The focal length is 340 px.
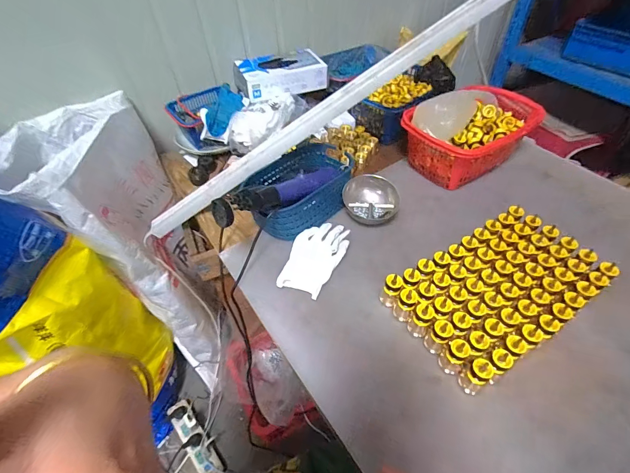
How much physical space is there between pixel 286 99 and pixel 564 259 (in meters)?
0.668

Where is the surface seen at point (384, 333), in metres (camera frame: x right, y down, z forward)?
(0.108, 0.150, 0.522)

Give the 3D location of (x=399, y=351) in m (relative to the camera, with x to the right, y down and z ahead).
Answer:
(0.128, 0.173, 0.506)

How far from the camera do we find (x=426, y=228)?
65.9 cm

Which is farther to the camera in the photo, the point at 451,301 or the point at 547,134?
the point at 547,134

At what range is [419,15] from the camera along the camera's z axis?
104.6 cm

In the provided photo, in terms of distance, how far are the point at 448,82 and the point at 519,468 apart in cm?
77.9

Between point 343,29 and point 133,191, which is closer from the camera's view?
point 133,191

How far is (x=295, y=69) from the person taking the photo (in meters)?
0.874

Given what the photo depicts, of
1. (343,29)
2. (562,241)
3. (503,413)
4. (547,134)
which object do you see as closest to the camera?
(503,413)

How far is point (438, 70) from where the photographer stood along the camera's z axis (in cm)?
83.8

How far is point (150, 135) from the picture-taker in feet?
2.669

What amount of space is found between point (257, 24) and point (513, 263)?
0.808 meters

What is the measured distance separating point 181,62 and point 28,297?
23.22 inches

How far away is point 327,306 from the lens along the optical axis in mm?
555

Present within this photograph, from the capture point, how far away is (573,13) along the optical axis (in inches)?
51.10

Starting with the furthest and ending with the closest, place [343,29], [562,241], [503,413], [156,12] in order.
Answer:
1. [343,29]
2. [156,12]
3. [562,241]
4. [503,413]

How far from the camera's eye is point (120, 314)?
2.512 feet

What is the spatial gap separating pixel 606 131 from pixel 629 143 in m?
0.115

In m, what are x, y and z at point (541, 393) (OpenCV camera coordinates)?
(0.303, 0.210, 0.449)

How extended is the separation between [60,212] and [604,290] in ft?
2.886

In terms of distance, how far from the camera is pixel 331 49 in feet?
3.254
